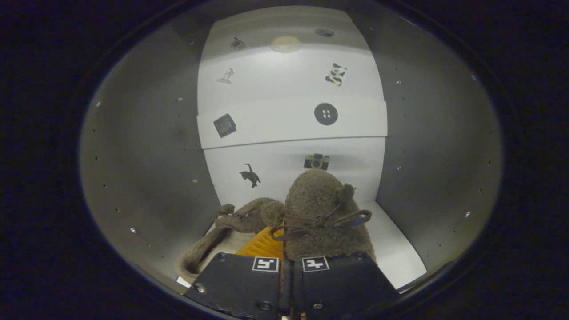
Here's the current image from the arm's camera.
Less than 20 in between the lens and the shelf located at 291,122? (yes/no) Yes.
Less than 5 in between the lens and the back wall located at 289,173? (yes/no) No.
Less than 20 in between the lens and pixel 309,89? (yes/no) Yes.
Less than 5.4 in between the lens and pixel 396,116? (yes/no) No.
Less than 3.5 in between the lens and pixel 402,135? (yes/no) No.
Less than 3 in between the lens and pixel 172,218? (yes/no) No.
